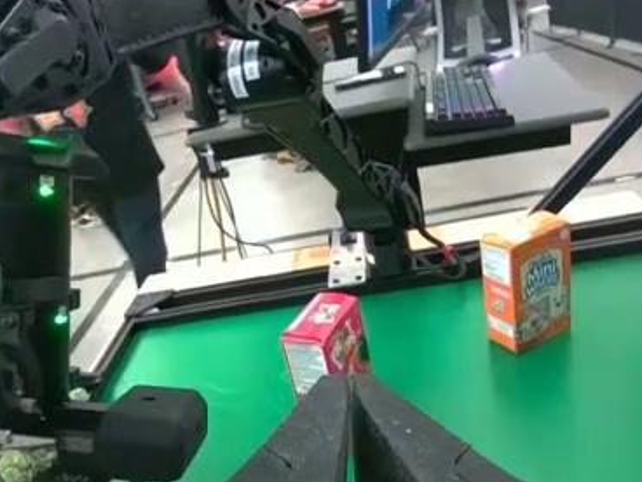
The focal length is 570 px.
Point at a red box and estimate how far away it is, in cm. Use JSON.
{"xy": [323, 341], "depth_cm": 45.7}
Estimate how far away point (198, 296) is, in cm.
82.9
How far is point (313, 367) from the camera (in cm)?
47.2
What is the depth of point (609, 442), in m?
0.453
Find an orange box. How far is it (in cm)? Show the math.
Position in the image: (525, 252)
Endpoints: (525, 217), (525, 350)
Size in the image = 350 - 217 = 133 px
Physical size ≈ 13.2 cm
Depth = focal length · physical size / size in the image = 570 · 13.2 / 133 = 56.6 cm
